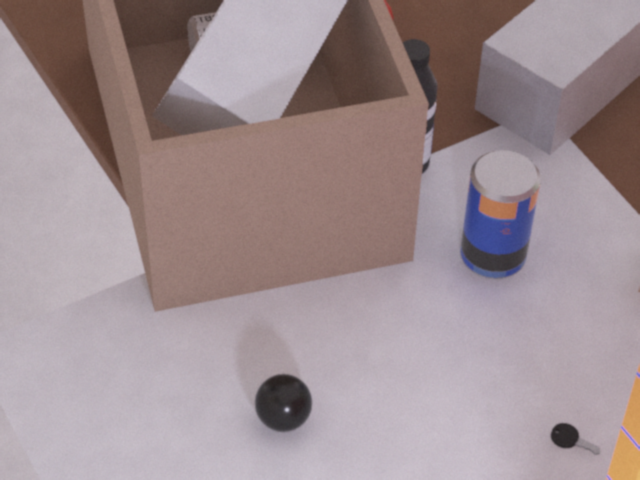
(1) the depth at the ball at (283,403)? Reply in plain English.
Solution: Depth: 1.41 m.
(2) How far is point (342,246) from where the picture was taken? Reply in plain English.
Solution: Around 1.54 m.
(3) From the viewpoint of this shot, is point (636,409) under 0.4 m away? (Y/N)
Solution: N.
